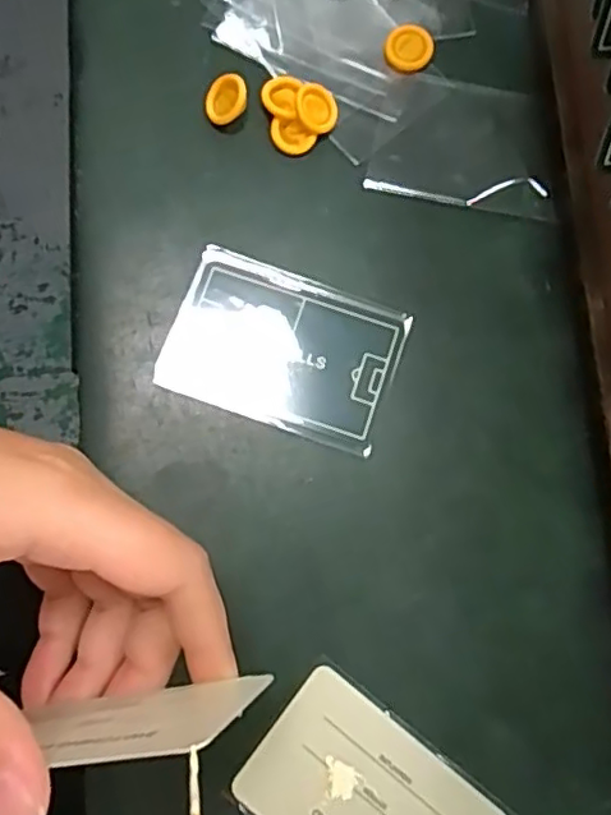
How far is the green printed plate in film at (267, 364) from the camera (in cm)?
28.9
